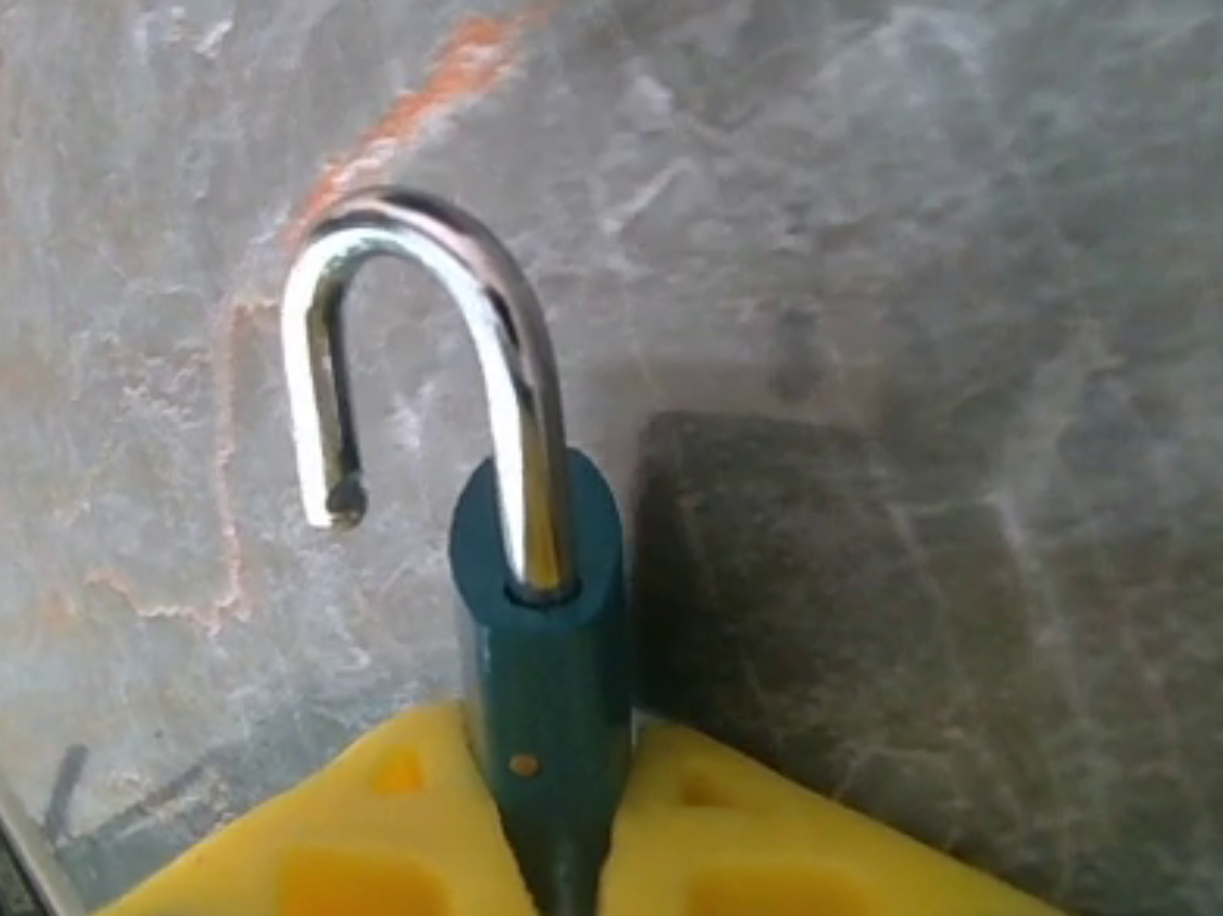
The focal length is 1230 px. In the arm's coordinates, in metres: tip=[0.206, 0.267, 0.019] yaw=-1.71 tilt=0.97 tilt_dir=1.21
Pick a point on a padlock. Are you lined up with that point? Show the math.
Padlock: at (539, 639)
Where the gripper would land if lowered vertically: (652, 765)
Error right in the picture ≈ 0.009 m, ignoring height (the point only appears left of the landing spot because of the viewpoint)
Error up in the picture ≈ 0.020 m
Picture right, in the arm's axes = (cos(yaw), sin(yaw)) = (cos(-1.71), sin(-1.71)) = (-0.139, -0.990)
Picture up, in the arm's axes = (-sin(yaw), cos(yaw)) = (0.990, -0.139)
Move = error right · picture right + error up · picture up = 0.009 · (-0.139, -0.990) + 0.020 · (0.990, -0.139) = (0.019, -0.012) m
Goal = tip + move = (0.206, 0.267) + (0.019, -0.012) = (0.225, 0.255) m
Length of the move = √(0.019² + (-0.012)²) = 0.022 m
Lined up (within 0.02 m)? 0.022 ≥ 0.02, so no
